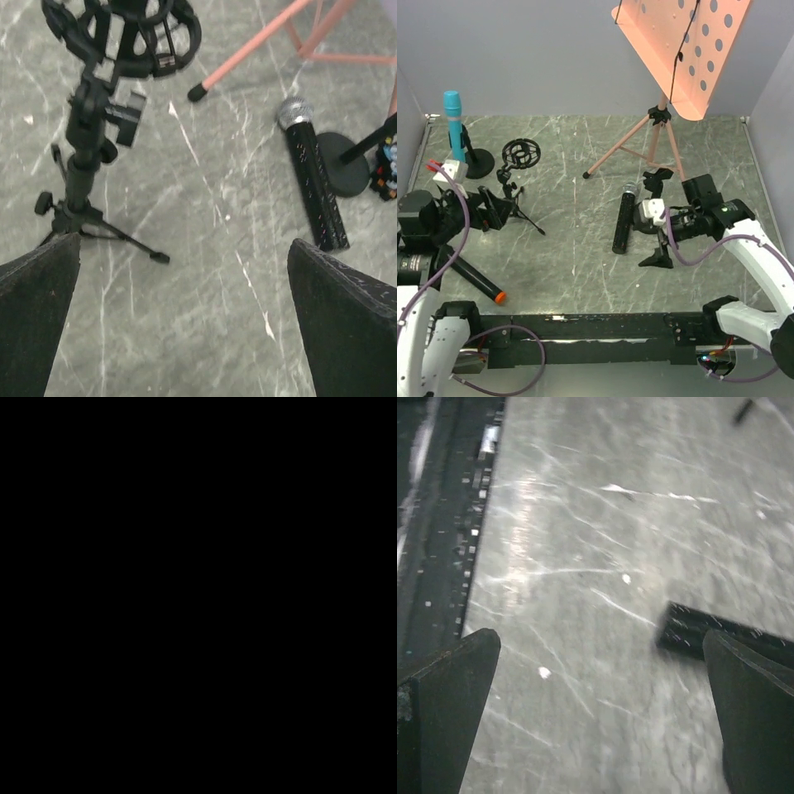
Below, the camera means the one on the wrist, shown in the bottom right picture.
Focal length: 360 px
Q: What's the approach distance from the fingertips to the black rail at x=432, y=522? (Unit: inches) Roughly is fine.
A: 7 in
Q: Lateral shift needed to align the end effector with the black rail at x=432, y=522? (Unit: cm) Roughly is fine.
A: 16 cm left
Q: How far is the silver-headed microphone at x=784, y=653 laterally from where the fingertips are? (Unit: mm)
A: 139 mm right
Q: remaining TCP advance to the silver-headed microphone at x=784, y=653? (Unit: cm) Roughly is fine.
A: 6 cm
